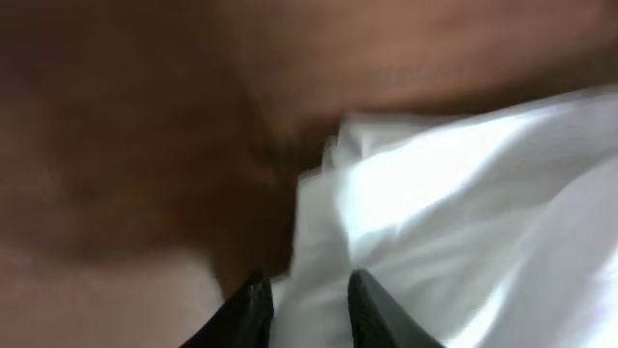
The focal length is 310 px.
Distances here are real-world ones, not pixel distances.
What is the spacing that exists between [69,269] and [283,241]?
6.8cm

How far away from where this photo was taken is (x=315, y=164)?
0.110 m

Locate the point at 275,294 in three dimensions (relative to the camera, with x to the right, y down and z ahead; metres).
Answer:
(-0.013, 0.042, 0.110)

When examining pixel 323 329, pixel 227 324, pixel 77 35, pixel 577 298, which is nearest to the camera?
pixel 227 324

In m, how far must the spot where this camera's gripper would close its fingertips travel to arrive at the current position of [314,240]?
0.018

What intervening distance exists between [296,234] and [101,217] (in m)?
0.062

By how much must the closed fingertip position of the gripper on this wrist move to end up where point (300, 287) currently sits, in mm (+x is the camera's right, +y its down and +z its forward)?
(-3, 6, 15)

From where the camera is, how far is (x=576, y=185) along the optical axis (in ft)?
0.426

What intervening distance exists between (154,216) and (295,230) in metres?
0.047

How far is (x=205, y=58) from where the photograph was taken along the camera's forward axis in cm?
9.5

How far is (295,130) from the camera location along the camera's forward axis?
10.7 centimetres

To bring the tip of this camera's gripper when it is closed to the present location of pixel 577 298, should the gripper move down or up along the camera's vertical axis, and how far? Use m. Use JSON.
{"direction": "down", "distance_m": 0.022}

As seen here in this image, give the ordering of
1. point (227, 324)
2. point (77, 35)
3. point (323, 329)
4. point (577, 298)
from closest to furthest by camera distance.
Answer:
1. point (227, 324)
2. point (77, 35)
3. point (323, 329)
4. point (577, 298)

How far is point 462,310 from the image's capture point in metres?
0.122

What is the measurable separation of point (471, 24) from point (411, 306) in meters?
0.107

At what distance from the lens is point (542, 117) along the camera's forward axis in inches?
4.80

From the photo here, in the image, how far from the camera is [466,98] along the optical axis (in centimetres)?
12.1

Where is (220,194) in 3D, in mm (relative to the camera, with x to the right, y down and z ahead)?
(-30, 7, 104)

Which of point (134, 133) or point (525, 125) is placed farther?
point (525, 125)

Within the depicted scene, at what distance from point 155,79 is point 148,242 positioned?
5.1cm

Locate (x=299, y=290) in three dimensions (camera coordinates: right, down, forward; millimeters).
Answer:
(-4, 40, 110)

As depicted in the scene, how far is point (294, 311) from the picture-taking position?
0.354 ft

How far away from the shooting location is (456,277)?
120 millimetres

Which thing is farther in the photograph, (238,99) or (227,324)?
(238,99)

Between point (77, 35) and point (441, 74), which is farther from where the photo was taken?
point (441, 74)

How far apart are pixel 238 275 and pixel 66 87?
78 mm

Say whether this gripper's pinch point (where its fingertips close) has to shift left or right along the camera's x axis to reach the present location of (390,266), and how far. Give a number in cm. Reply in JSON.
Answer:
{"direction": "right", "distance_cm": 3.0}
